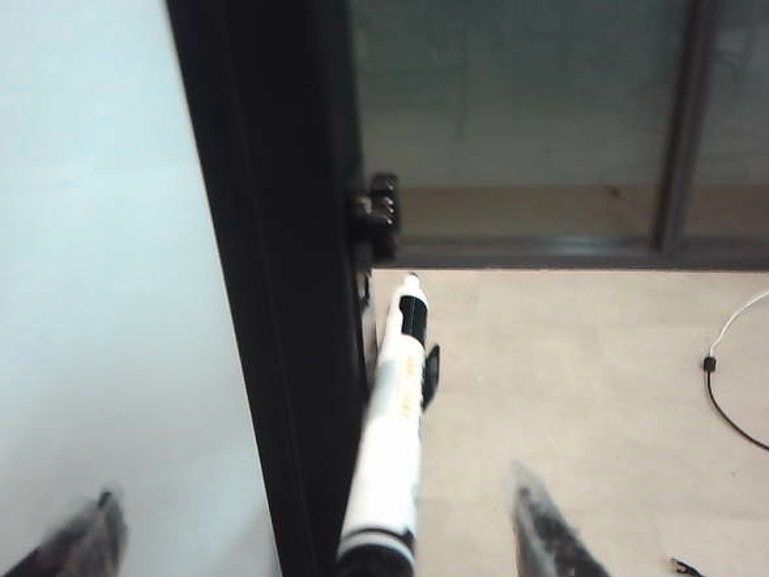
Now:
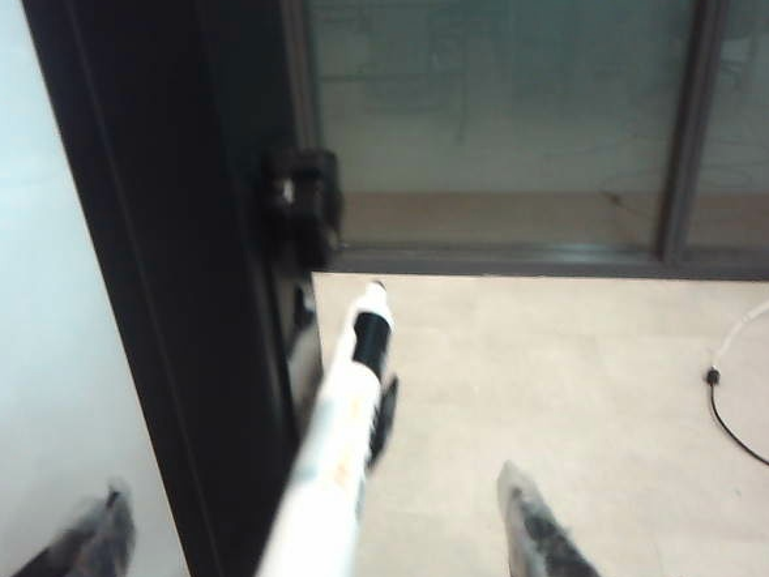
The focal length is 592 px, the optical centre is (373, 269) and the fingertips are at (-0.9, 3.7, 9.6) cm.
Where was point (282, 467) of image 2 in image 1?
[359, 409]
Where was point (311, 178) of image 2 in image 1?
[382, 195]
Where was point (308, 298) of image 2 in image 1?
[372, 284]
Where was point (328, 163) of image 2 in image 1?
[391, 182]
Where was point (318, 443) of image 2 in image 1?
[386, 389]
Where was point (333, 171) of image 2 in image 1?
[395, 189]
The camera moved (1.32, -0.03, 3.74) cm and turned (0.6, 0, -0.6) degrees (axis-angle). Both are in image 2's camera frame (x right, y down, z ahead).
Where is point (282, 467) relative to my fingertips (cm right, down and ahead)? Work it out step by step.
Match in image 1: (359, 409)
Lens distortion: small
With the camera's turn undone = (359, 409) rotated by (-0.6, 0, 0.6) degrees = (357, 415)
Parallax in x = 357 - 282 = 75 px
Pixels from centre = 357 - 373 = -16 px
Depth = (focal length * move right - pixels from centre * move ahead) / parallax = (592 * 1.32 - (-16) * 3.74) / 75 = (781.44 - (-59.84)) / 75 = 841.28 / 75 = 11.2 cm
Right of the camera = (x - centre x) * depth / focal length = (282 - 373) * 11.2 / 592 = -1.7 cm
Down from the camera = (y - centre y) * depth / focal length = (467 - 269) * 11.2 / 592 = 3.7 cm
Offset = (right, down, depth) - fingertips = (-1.7, 3.7, 11.2) - (-0.9, 3.7, 9.6) = (-0.8, 0.0, 1.6) cm
Between the fingers? maybe
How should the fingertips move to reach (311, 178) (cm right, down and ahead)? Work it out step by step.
Match in image 1: (382, 195)
Lens distortion: small
With the camera's turn undone = (382, 195) rotated by (-0.6, 0, 0.6) degrees = (383, 201)
Parallax in x = 383 - 311 = 72 px
Pixels from centre = 383 - 373 = 10 px
Depth = (focal length * move right - pixels from centre * move ahead) / parallax = (592 * 1.32 - 10 * 3.74) / 72 = (781.44 - 37.4) / 72 = 744.04 / 72 = 10.3 cm
Right of the camera = (x - centre x) * depth / focal length = (311 - 373) * 10.3 / 592 = -1.1 cm
Down from the camera = (y - centre y) * depth / focal length = (178 - 269) * 10.3 / 592 = -1.6 cm
Offset = (right, down, depth) - fingertips = (-1.1, -1.6, 10.3) - (-0.9, 3.7, 9.6) = (-0.2, -5.3, 0.7) cm
Between the fingers? no
